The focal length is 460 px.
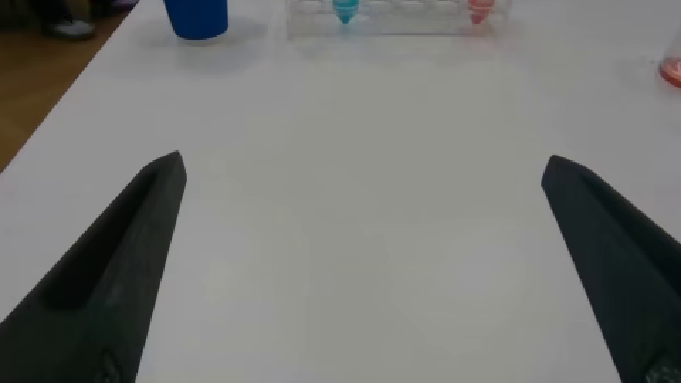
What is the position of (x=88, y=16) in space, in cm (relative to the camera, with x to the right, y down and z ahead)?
(-127.8, -88.9, 226.4)

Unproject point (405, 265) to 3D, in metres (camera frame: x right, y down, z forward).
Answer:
(0.038, 0.044, 0.274)

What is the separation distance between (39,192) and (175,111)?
4.86 inches

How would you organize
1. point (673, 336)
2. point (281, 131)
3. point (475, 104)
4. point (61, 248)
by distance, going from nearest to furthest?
point (673, 336)
point (61, 248)
point (281, 131)
point (475, 104)

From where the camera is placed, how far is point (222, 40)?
1.597 ft

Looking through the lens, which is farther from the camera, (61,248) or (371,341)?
(61,248)

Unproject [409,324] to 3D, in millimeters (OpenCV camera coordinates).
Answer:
(37, 71, 246)

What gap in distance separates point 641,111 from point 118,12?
2.47 metres

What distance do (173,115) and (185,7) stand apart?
0.13 m

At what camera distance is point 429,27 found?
501mm

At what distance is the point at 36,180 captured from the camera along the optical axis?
0.32 metres

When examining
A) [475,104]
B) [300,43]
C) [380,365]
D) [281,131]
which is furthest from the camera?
[300,43]

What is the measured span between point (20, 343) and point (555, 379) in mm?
230

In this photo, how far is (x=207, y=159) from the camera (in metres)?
0.34

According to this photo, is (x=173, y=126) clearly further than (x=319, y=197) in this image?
Yes

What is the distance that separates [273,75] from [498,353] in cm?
31.2

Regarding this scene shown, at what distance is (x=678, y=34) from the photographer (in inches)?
16.50

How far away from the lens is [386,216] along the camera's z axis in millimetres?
304

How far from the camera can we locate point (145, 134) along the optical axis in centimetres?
36.4

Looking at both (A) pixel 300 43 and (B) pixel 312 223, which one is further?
(A) pixel 300 43

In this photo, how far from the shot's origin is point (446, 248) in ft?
0.93

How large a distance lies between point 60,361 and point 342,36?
47.3cm

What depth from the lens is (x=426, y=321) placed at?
0.25 metres
